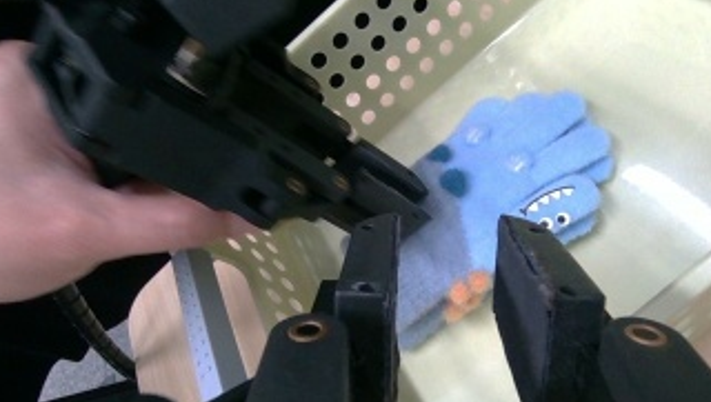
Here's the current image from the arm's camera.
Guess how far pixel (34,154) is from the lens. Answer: I'd say 0.149 m.
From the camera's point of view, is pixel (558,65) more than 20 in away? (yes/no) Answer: No.
